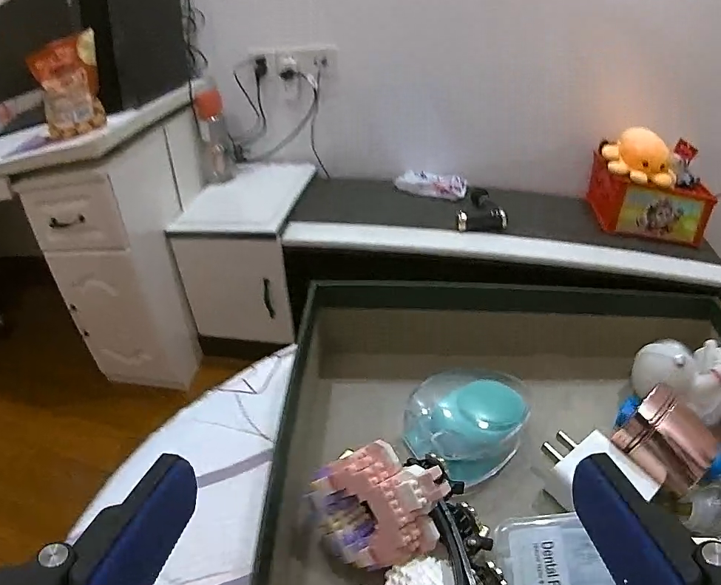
The camera depth at the spot at (223, 259) is 42.7 inches.
Between the spot at (425, 188) and the spot at (648, 236), the distance is 24.5 inches.
The picture puts the spot at (648, 236) at a depth of 40.7 inches.
From the camera's viewpoint, the closer of the spot at (705, 449) and the spot at (588, 467) is the spot at (588, 467).
The segment joining the spot at (705, 449) and the spot at (668, 180) has a length of 40.7 inches.
